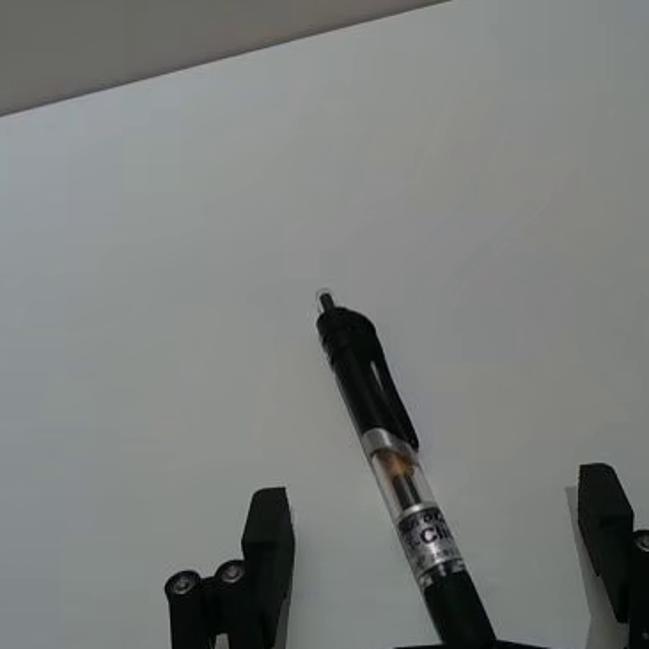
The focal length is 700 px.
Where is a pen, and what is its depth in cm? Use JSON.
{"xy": [387, 433], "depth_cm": 18.3}
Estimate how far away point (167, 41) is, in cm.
30.4
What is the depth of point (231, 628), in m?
0.14
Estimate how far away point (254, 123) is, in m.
0.28
